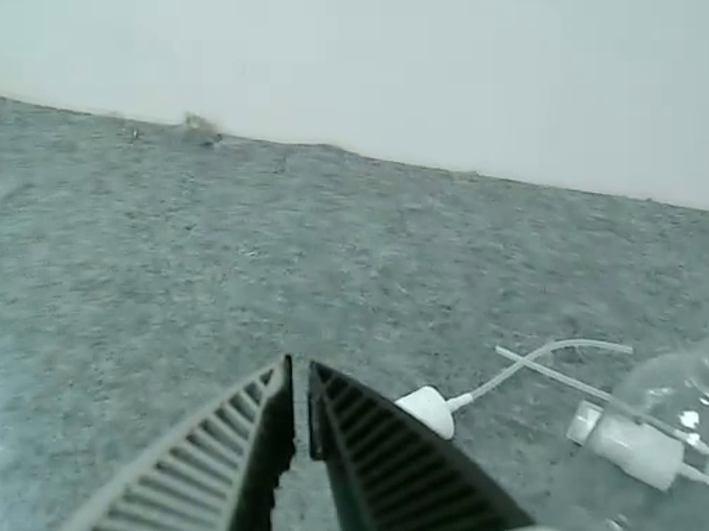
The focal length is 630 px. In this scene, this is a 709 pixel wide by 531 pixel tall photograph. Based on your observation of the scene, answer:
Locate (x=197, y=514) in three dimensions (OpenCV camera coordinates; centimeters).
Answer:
(-2.1, 3.3, 8.5)

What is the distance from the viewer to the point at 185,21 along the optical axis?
0.505 metres

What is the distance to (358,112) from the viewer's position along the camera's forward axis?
1.768 ft

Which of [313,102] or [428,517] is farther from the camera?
[313,102]

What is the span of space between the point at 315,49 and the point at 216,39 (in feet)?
0.270

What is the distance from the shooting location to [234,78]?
0.535 meters

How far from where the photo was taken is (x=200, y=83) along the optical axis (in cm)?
54.1

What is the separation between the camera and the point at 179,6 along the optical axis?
19.58 inches

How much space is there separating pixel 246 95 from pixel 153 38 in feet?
0.285

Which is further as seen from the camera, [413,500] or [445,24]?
[445,24]

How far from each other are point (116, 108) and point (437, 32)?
0.968 ft

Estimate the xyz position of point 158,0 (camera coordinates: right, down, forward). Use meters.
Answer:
(-0.154, -0.208, 0.497)

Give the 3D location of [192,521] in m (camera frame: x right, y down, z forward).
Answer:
(-0.021, 0.034, 0.084)

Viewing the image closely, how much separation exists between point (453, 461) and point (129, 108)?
0.549 metres

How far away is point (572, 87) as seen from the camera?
488mm

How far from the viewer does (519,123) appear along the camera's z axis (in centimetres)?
51.8

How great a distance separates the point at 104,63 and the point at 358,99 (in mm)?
222

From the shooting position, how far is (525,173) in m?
0.548

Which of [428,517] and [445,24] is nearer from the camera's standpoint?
[428,517]

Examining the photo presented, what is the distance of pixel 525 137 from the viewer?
0.525 m

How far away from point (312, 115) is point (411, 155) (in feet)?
0.306
